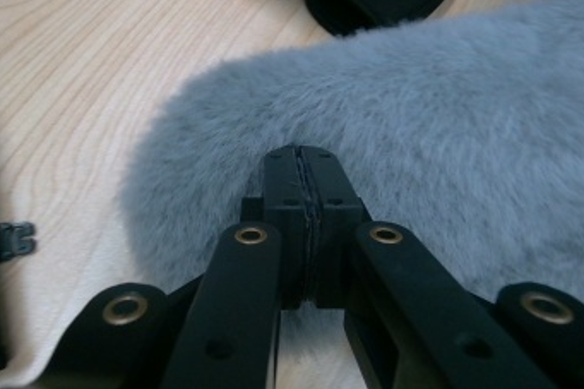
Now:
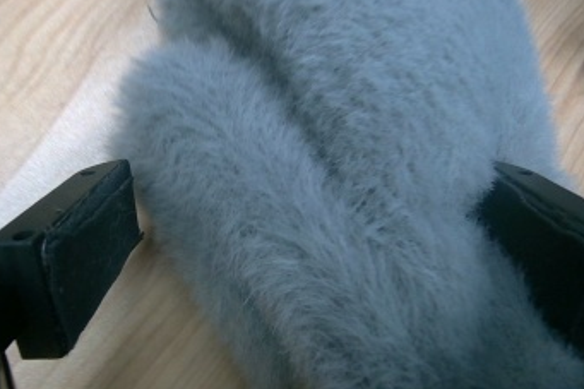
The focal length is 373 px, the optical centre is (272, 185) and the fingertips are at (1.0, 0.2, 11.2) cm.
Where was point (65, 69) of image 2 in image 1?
[111, 168]
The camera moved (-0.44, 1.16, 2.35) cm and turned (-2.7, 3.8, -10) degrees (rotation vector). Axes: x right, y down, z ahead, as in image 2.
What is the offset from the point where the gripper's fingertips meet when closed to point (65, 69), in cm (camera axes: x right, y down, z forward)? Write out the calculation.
Match in image 1: (111, 168)
Lens distortion: small
With the camera's turn undone = (111, 168) rotated by (2.7, -3.8, 10) degrees = (87, 119)
Disparity in y = 119 − 69 = 50 px
Pixels from centre = 119 − 185 = -66 px
Depth = (focal length × move down − pixels from centre × move ahead) / disparity = (373 × 1.16 − (-66) × 2.35) / 50 = (432.68 − (-155.1)) / 50 = 587.78 / 50 = 11.8 cm
Right of the camera = (x − centre x) × depth / focal length = (65 − 272) × 11.8 / 373 = -6.5 cm
Down from the camera = (y − centre y) × depth / focal length = (69 − 185) × 11.8 / 373 = -3.7 cm
Offset = (right, down, depth) − fingertips = (-6.5, -3.7, 11.8) − (1.0, 0.2, 11.2) = (-7.5, -3.9, 0.6) cm
Between the fingers? no
